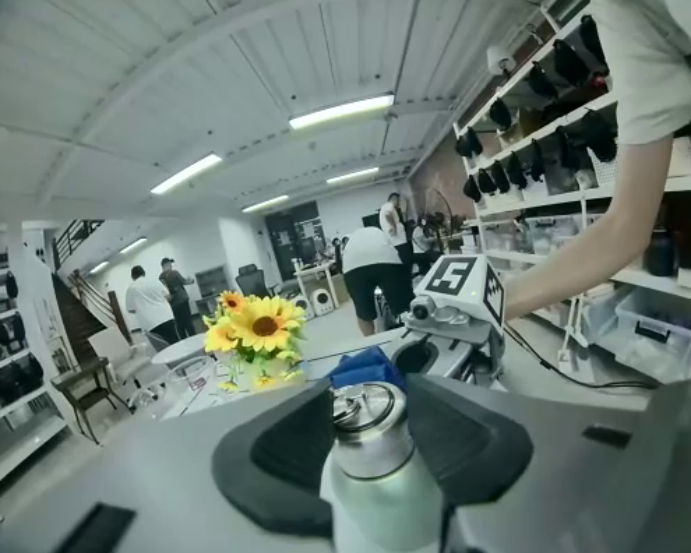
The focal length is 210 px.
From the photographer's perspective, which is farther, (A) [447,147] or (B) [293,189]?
(B) [293,189]

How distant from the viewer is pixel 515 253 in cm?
144.4

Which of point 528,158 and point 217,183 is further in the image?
point 217,183

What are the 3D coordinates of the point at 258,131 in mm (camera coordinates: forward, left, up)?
(2498, 1238, 1986)

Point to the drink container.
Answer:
[370,483]

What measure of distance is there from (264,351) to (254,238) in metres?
5.033

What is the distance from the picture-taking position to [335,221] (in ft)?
15.455

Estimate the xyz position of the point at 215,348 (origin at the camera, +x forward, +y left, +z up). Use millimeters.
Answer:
(275, 188, -103)

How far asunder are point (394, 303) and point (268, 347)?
129.6 cm

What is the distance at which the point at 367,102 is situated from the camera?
1.866 meters

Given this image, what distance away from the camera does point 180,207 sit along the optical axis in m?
3.855

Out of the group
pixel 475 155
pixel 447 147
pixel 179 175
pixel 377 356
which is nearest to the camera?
pixel 377 356

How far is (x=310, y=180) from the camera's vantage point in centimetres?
455.3

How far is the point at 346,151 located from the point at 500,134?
3289 mm

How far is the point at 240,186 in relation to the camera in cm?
406.9

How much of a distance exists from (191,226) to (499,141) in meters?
5.351

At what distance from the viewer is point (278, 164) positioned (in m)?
3.665

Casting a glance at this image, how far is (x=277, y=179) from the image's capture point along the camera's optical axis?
4.373 meters
